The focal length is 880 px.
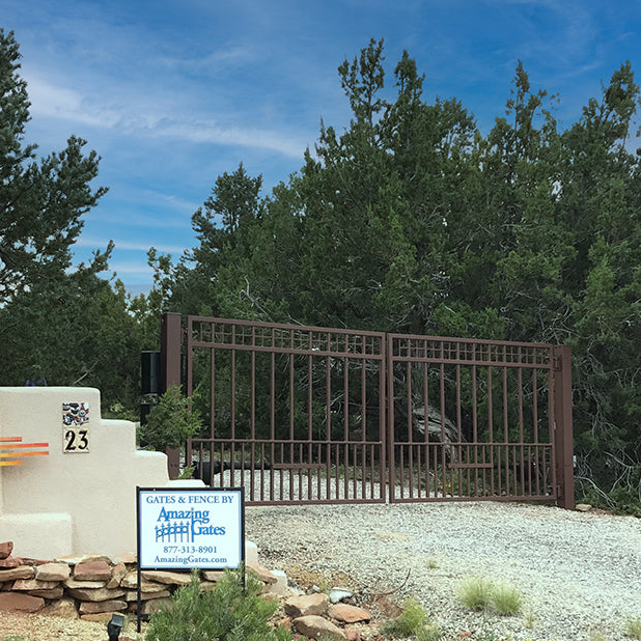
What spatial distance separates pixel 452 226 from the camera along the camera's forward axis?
55.4 ft

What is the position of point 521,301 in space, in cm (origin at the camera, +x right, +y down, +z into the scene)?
(376, -35, 1667)

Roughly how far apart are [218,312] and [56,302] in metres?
11.4

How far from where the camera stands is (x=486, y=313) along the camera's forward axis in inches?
599

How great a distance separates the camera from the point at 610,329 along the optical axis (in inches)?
588

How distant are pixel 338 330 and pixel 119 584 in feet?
16.9

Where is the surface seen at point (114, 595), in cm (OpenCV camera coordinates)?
(-156, 208, 657)

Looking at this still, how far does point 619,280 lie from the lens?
1691 centimetres

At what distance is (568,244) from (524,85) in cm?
348

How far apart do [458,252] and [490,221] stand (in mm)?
821

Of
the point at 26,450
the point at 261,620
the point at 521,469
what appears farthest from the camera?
the point at 521,469

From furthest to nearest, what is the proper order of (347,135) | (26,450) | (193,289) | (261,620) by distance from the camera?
(193,289) > (347,135) > (26,450) > (261,620)

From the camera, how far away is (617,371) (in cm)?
1597

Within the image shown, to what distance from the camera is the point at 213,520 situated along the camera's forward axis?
6.12 metres

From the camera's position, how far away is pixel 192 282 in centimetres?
2497

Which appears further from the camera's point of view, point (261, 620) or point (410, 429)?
point (410, 429)

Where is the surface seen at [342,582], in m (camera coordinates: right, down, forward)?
(0.19, 2.21, 7.38)

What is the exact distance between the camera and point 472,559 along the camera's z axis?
8171 millimetres

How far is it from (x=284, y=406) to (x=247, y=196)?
1230 cm

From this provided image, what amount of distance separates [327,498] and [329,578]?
11.0ft

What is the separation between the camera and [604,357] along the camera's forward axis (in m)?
16.6

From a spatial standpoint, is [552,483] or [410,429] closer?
[410,429]

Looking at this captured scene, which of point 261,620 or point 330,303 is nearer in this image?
point 261,620
